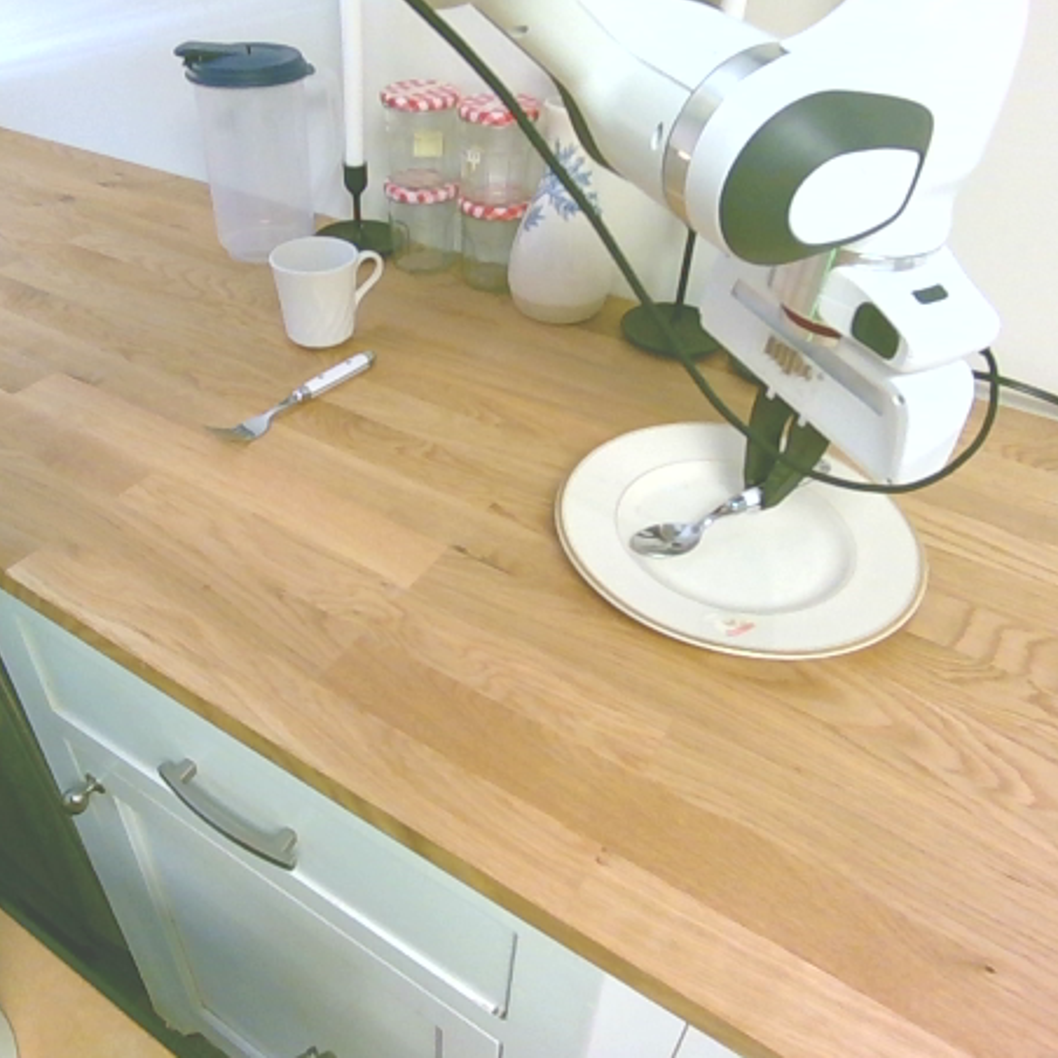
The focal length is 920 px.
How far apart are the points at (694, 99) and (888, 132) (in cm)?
8.5
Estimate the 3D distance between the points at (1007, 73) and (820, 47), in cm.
9.7
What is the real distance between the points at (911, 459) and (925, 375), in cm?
4.8
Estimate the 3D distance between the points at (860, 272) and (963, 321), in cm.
5.7
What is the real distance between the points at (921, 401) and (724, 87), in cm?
19.6
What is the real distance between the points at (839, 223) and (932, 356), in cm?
9.9
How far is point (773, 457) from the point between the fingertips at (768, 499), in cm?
4.1
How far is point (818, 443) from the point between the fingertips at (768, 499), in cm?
7.3
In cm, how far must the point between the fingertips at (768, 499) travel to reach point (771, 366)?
11.2
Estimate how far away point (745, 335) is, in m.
0.611
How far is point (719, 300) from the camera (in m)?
0.626
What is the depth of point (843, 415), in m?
0.545
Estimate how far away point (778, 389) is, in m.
0.605
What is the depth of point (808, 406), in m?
0.572
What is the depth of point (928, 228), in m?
0.474
